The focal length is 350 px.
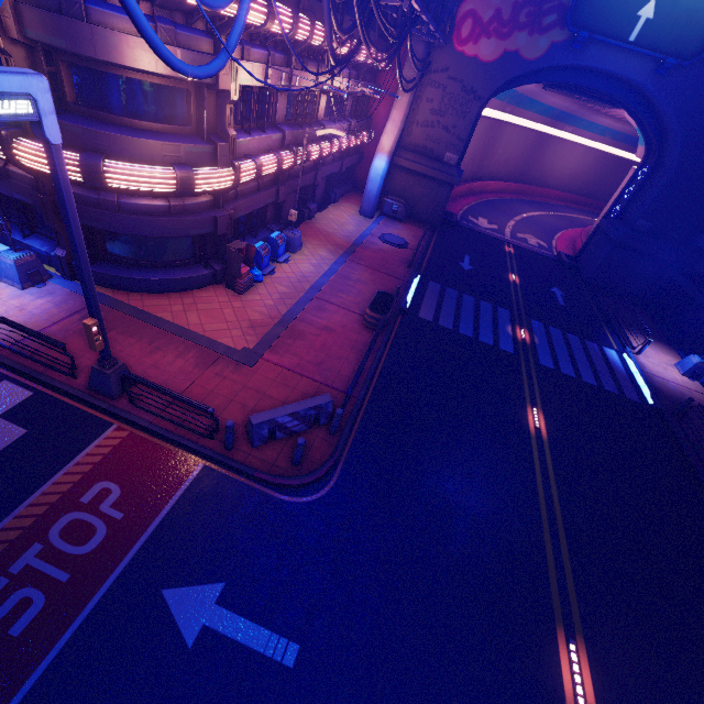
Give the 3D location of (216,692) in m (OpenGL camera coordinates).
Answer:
(-2.37, -5.95, -6.15)

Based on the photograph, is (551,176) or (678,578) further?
(551,176)

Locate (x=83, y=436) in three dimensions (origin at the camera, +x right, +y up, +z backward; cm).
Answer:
(-685, -214, -896)

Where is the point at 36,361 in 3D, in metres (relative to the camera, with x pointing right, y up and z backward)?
(-8.95, -0.27, -9.99)

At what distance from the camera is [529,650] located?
7.82 m

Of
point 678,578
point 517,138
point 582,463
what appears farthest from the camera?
point 517,138

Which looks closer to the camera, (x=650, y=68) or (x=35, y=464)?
(x=35, y=464)

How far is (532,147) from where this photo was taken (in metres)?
47.5

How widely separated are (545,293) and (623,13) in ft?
50.7

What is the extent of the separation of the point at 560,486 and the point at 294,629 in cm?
929

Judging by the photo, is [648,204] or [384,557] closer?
[384,557]

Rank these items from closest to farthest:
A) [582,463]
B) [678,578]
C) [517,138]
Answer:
1. [678,578]
2. [582,463]
3. [517,138]

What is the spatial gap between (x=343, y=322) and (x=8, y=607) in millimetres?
12187

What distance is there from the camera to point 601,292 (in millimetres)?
26547

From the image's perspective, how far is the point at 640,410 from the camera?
16219 millimetres

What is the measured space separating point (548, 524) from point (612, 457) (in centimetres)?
512

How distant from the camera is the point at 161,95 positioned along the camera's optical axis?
10.5m

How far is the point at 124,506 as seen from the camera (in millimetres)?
7988

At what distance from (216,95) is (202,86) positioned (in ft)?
2.51

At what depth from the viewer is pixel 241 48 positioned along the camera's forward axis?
466 inches

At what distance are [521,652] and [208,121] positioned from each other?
16990 millimetres

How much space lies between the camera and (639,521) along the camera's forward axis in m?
11.3

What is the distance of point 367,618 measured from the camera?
752 cm
